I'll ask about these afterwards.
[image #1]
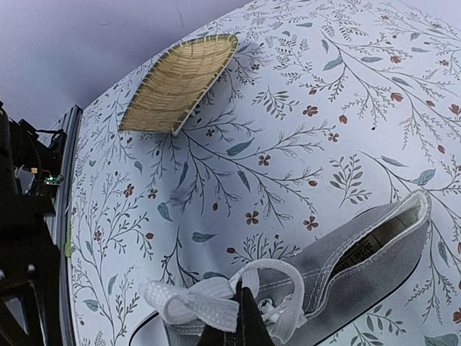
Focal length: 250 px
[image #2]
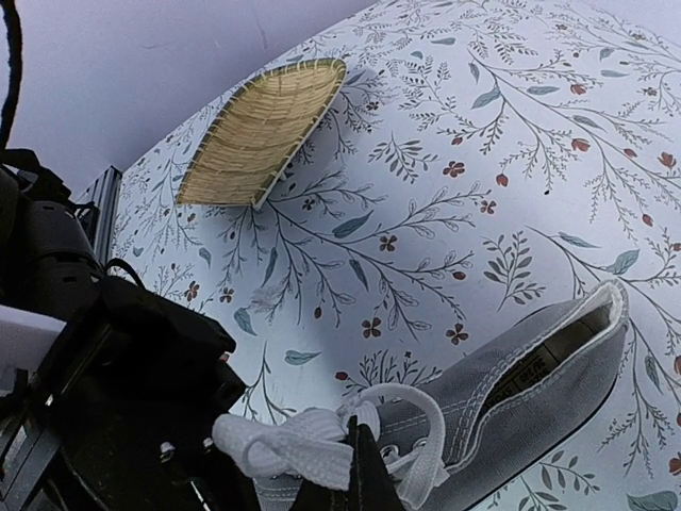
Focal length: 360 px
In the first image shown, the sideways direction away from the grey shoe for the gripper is left.
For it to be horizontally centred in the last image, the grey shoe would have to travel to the left.
